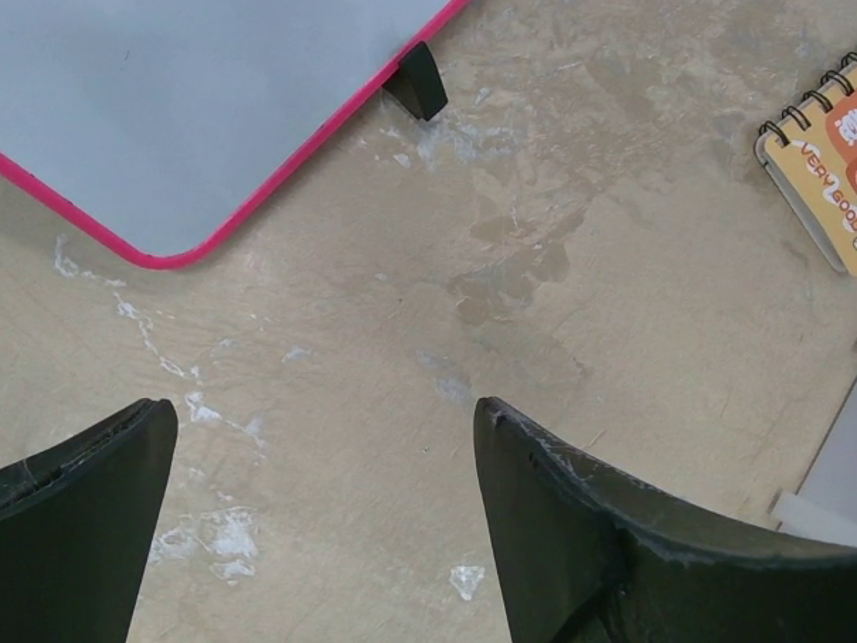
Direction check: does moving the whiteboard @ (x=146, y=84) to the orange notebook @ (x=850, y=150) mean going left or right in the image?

right

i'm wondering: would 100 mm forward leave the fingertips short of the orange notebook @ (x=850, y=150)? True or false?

true

